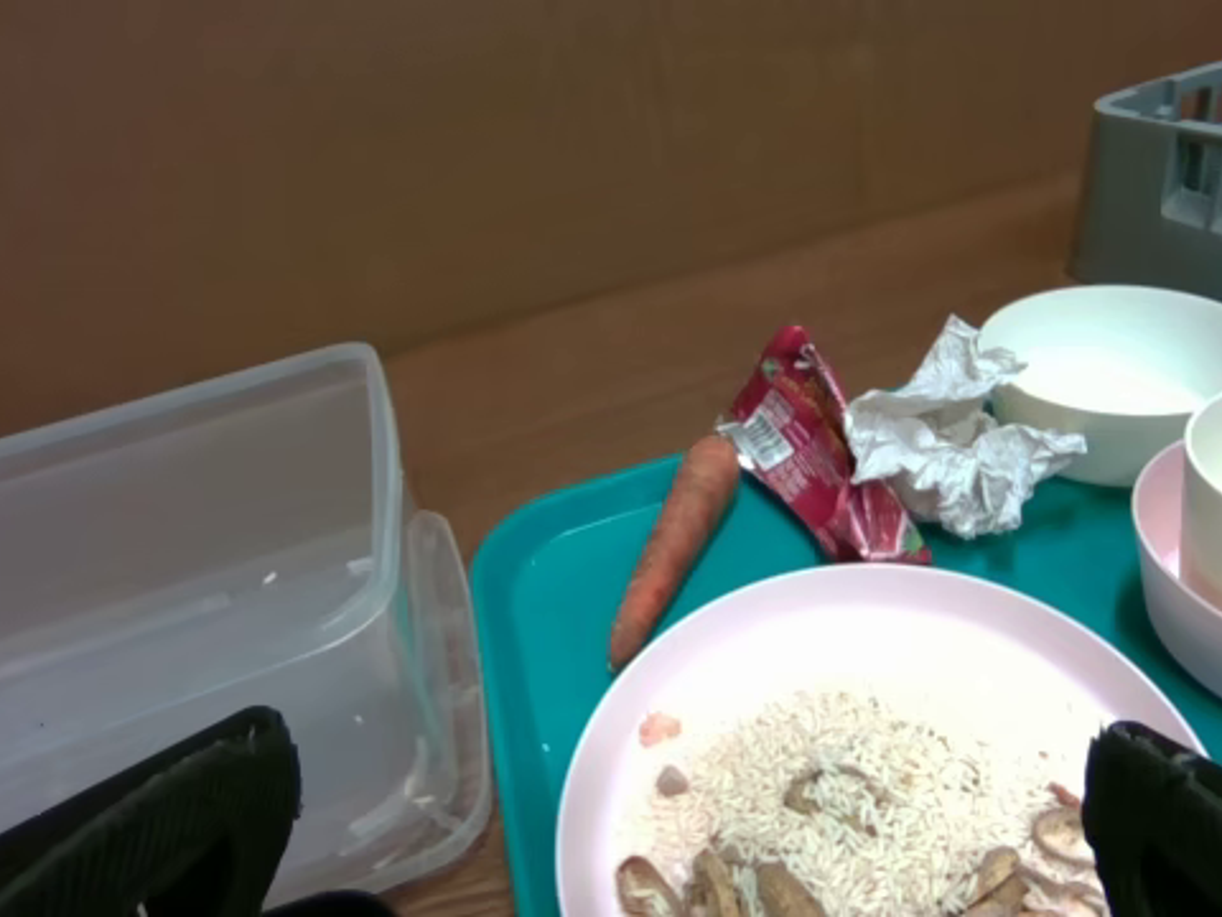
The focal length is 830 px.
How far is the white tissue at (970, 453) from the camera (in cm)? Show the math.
True span ≈ 6.4 cm
Edges: (903, 387), (1019, 502)
Apparent span = √((1019 − 903)² + (502 − 387)²) = 163 px
Distance from the camera = focal length × true span ÷ apparent span = 830 × 6.4 ÷ 163 = 32.6 cm
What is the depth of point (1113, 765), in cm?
9.0
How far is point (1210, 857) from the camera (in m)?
0.07
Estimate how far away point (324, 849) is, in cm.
26.5
